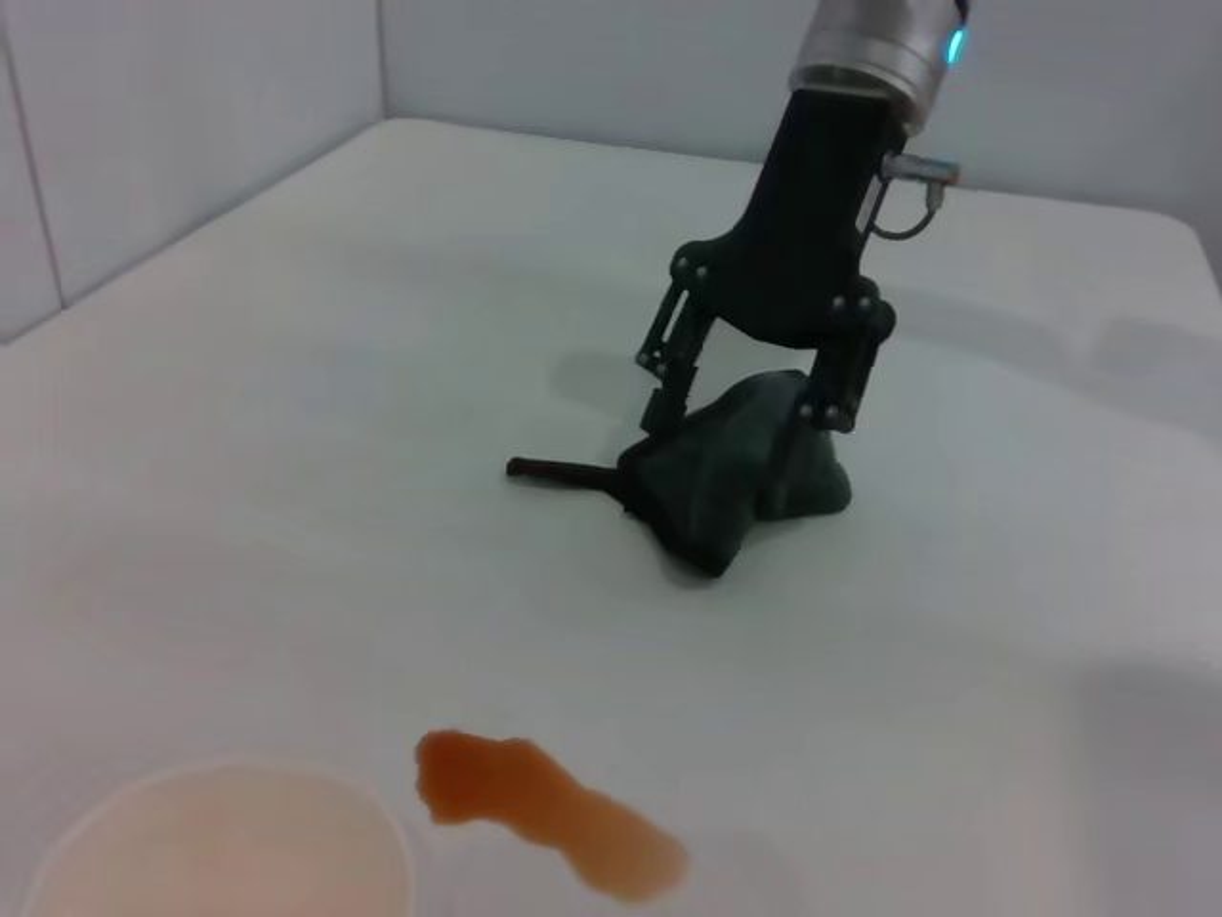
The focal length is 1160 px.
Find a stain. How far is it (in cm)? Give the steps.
Pixel: (472, 778)
Edges: (416, 754), (685, 868)
Apparent size = √((685 − 416)² + (868 − 754)²) = 292 px
Real size ≈ 8.9 cm
Distance from the camera = focal length × real size ÷ apparent size = 1160 × 8.9 ÷ 292 = 35.4 cm
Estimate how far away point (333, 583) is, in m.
0.43
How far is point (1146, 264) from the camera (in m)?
0.73
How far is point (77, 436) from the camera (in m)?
0.51
